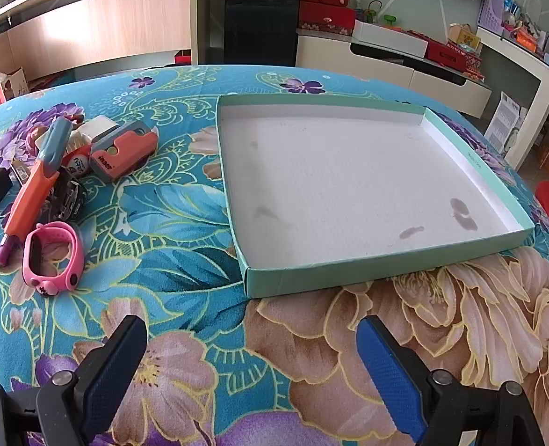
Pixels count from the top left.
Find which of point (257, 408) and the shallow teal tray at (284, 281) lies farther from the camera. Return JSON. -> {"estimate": "shallow teal tray at (284, 281)"}
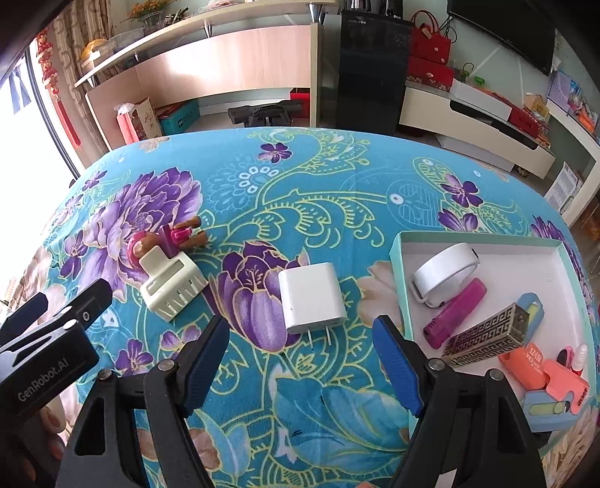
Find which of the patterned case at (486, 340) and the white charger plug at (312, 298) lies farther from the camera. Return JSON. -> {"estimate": "white charger plug"}
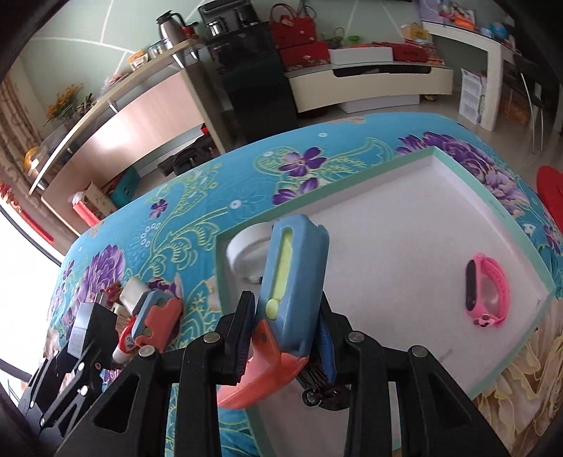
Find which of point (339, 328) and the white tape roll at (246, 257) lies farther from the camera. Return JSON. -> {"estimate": "white tape roll at (246, 257)"}
